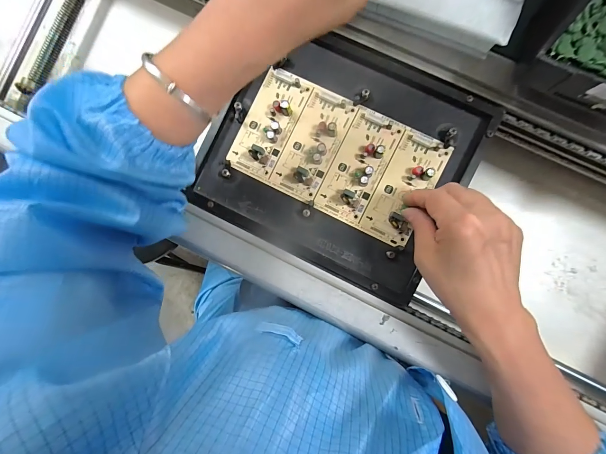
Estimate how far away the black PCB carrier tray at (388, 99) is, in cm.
31.7
